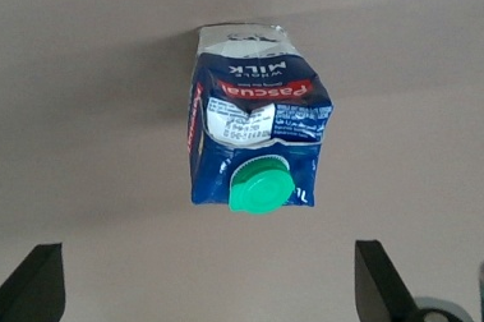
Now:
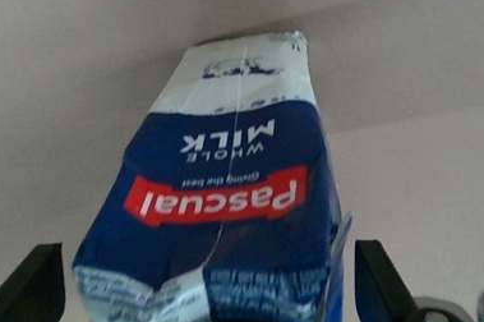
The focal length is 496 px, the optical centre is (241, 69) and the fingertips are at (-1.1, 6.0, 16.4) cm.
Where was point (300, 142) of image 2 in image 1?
[302, 70]
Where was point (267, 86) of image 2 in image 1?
[274, 47]
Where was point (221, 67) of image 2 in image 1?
[239, 35]
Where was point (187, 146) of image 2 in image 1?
[233, 70]
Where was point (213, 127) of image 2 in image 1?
[246, 63]
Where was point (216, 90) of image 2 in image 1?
[241, 46]
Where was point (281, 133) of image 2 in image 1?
[290, 67]
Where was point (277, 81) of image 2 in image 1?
[279, 45]
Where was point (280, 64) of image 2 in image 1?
[278, 38]
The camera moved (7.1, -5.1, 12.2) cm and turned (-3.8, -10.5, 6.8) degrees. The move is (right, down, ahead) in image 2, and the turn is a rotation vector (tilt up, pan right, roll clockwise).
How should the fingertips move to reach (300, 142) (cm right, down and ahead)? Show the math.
Match in image 1: (302, 70)
Lens distortion: small
Corrected for the turn = (302, 70) rotated by (3.8, 10.5, -6.8) degrees = (395, 23)
Disparity in y = 23 - 142 = -119 px
Pixels from centre = 23 - 69 = -46 px
Depth = (focal length * move down - pixels from centre * move ahead) / disparity = (496 * (-5.1) - (-46) * 12.2) / (-119) = (-2529.6 - (-561.2)) / (-119) = -1968.4 / (-119) = 16.5 cm
Right of the camera = (x - centre x) * depth / focal length = (300 - 241) * 16.5 / 496 = 2.0 cm
Down from the camera = (y - centre y) * depth / focal length = (142 - 69) * 16.5 / 496 = 2.4 cm
From the fingertips = (right, down, depth) - fingertips = (2.0, 2.4, 16.5) - (-1.1, 6.0, 16.4) = (3.1, -3.6, 0.1) cm
If I closed now, would that point be between the fingertips? no
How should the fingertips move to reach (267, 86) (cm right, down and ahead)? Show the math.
Match in image 1: (274, 47)
Lens distortion: small
Corrected for the turn = (274, 47) rotated by (3.8, 10.5, -6.8) degrees = (363, 3)
Disparity in x = 363 - 267 = 96 px
Pixels from centre = 363 - 241 = 122 px
Depth = (focal length * move right - pixels from centre * move ahead) / disparity = (496 * 7.1 - 122 * 12.2) / 96 = (3521.6 - 1488.4) / 96 = 2033.2 / 96 = 21.2 cm
Right of the camera = (x - centre x) * depth / focal length = (267 - 241) * 21.2 / 496 = 1.1 cm
Down from the camera = (y - centre y) * depth / focal length = (86 - 69) * 21.2 / 496 = 0.7 cm
From the fingertips = (right, down, depth) - fingertips = (1.1, 0.7, 21.2) - (-1.1, 6.0, 16.4) = (2.2, -5.3, 4.8) cm
If I closed now, would that point be between the fingertips? no
